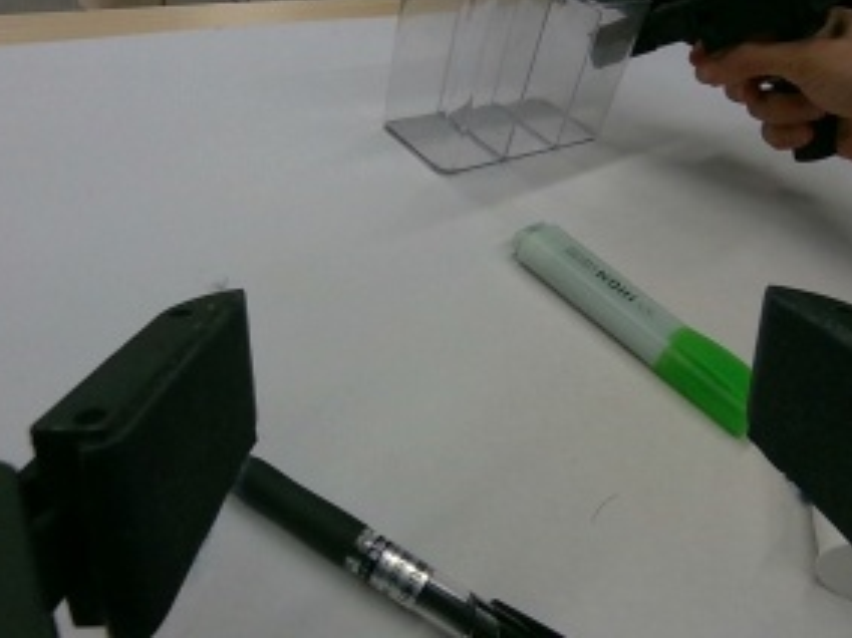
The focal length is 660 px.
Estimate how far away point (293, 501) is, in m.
0.173
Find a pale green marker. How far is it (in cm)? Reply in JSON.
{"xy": [702, 371], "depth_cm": 23.8}
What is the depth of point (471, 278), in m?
0.274
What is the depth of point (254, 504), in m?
0.175
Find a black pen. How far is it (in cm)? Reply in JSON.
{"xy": [302, 513], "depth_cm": 17.1}
